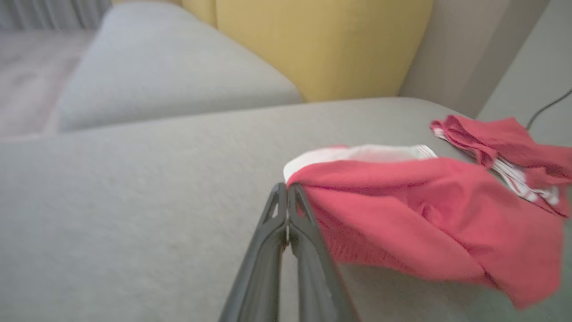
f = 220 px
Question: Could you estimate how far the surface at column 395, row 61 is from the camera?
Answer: Its depth is about 0.601 m.

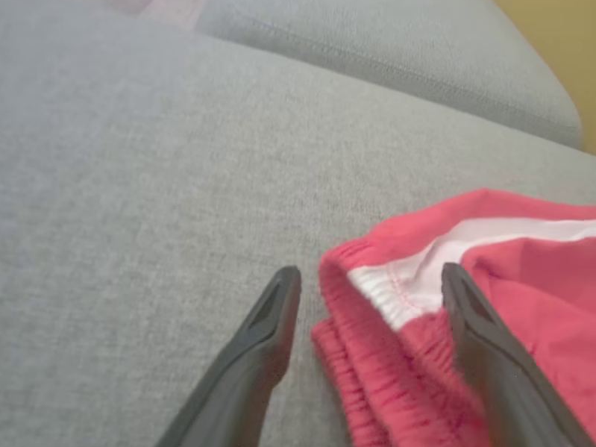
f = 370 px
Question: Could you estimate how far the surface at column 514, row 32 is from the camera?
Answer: Its depth is about 0.617 m.

